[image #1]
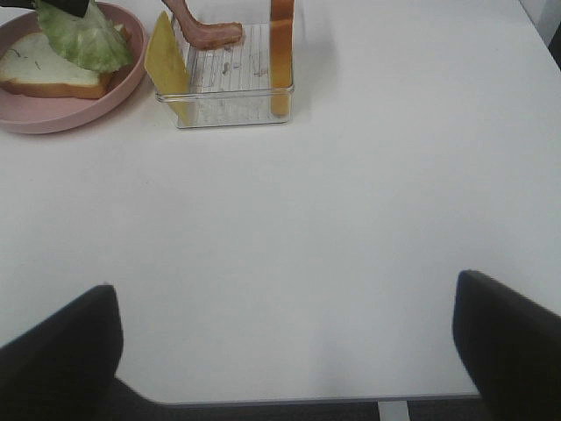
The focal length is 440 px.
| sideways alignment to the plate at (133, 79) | 148 mm left. |
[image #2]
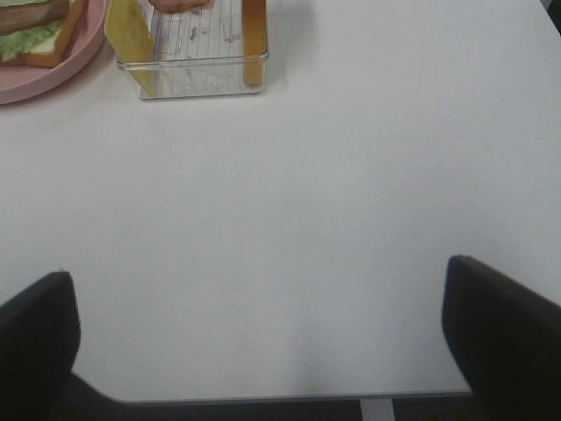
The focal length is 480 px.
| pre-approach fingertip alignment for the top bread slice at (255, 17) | 8 mm right and 51 mm up. |
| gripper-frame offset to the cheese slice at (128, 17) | 104 mm left, 48 mm up and 355 mm forward. |
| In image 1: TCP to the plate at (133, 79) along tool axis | 380 mm. |
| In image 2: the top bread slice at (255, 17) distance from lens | 385 mm. |
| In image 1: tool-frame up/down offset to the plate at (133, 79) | 20 mm up. |
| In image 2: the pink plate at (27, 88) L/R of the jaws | Left. |
